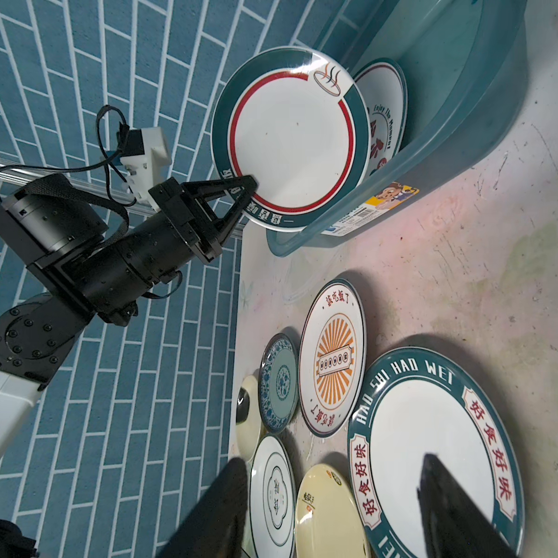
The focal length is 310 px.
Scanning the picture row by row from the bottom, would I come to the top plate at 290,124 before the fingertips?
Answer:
no
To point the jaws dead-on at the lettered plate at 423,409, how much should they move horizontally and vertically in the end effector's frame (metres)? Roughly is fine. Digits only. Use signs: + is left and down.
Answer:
(-0.09, 0.13)
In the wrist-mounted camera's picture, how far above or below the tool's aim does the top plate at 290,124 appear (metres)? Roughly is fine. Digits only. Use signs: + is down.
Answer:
-0.08
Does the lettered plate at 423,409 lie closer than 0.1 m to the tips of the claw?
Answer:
no
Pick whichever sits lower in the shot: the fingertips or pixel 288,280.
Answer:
the fingertips
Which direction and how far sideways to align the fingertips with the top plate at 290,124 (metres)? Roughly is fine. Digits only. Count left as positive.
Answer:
0.04
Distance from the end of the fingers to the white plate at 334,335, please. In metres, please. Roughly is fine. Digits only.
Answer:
0.33
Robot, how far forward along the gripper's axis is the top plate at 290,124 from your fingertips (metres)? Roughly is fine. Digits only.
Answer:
0.32
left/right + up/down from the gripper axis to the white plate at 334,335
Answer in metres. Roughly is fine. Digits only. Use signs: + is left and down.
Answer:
(-0.01, 0.15)
